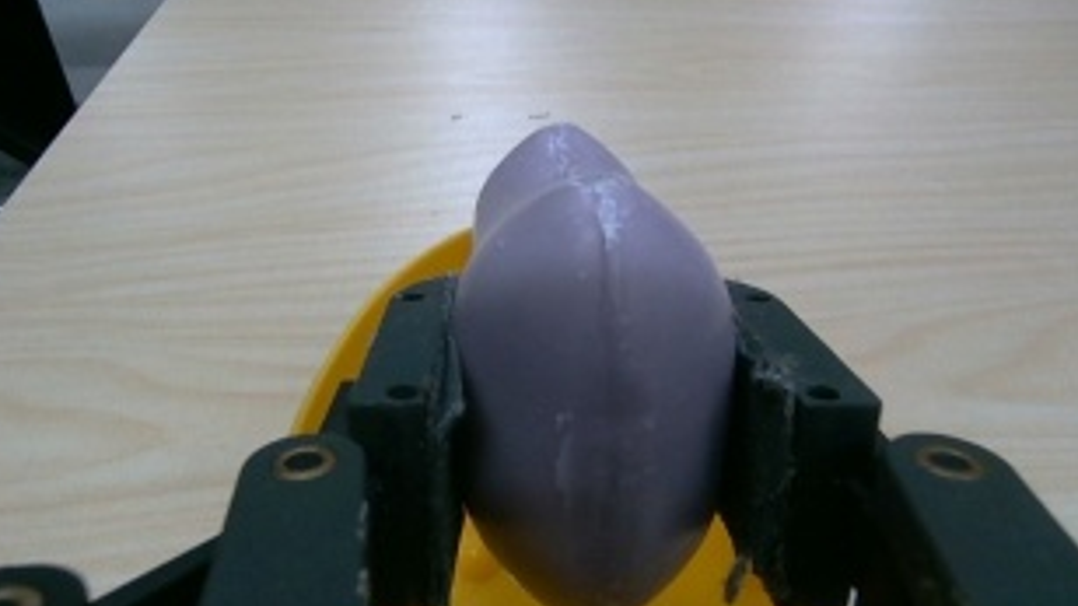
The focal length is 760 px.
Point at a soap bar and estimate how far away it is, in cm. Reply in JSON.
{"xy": [593, 317], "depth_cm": 7.4}
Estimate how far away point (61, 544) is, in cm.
15.8
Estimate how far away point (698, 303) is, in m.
0.079
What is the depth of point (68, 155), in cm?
27.9
